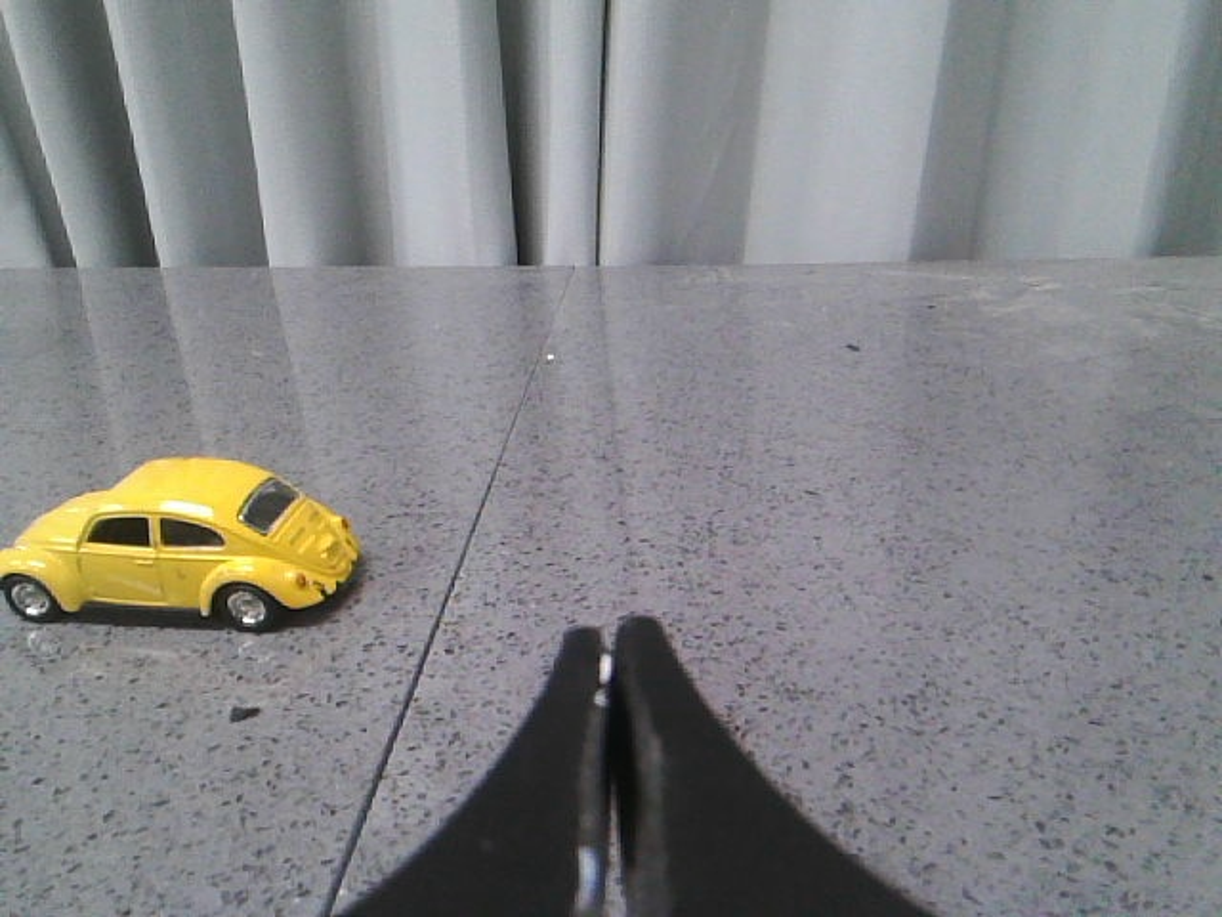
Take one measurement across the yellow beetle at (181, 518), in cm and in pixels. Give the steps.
True span ≈ 4.7 cm
Endpoints: (177, 607), (184, 458)
Span in the image = √((184 − 177)² + (607 − 458)²) = 149 px
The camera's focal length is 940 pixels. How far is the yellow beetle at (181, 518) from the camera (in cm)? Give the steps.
Distance = focal length × true span / span in the image = 940 × 4.7 / 149 = 29.7 cm
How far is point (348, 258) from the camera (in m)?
0.73
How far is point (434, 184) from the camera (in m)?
0.68
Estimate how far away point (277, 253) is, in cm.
71.3
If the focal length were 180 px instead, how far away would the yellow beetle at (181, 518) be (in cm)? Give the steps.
Distance = focal length × true span / span in the image = 180 × 4.7 / 149 = 5.7 cm
